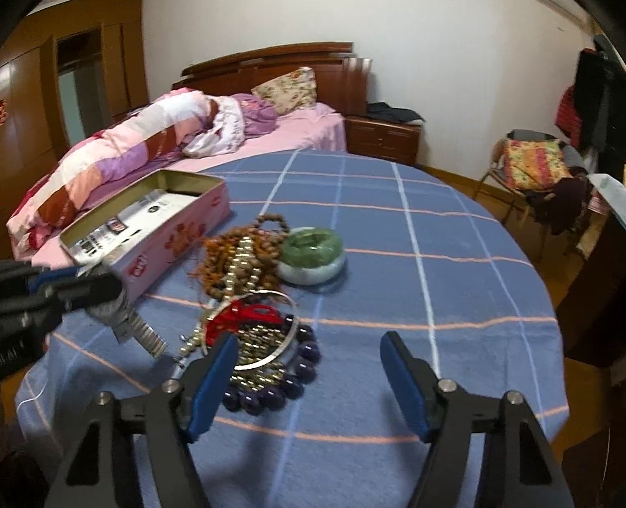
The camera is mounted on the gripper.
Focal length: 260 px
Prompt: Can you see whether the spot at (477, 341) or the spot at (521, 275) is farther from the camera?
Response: spot at (521, 275)

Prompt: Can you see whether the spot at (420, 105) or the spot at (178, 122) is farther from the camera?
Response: spot at (420, 105)

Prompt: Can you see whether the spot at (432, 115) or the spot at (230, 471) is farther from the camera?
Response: spot at (432, 115)

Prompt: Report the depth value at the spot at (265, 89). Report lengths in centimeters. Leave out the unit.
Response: 160.6

